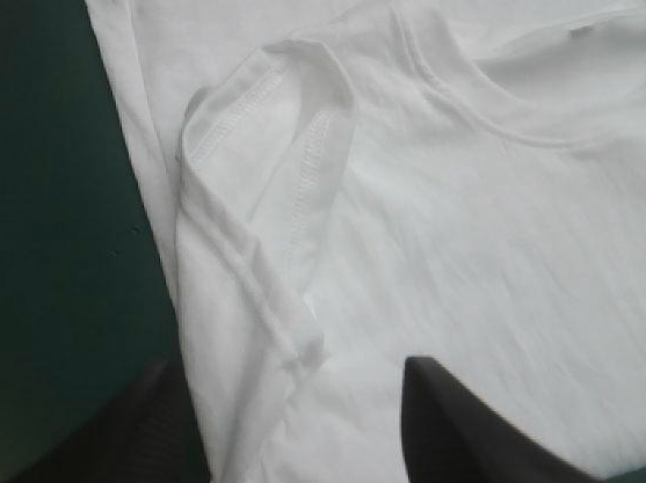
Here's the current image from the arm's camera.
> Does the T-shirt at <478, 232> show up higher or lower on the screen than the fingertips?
The T-shirt at <478, 232> is higher in the shot.
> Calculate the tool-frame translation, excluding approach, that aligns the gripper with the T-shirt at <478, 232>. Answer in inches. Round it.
You'd move 4 in to the right and 1 in down.
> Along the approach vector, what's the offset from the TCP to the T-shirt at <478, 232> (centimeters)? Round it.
Something like 17 cm.
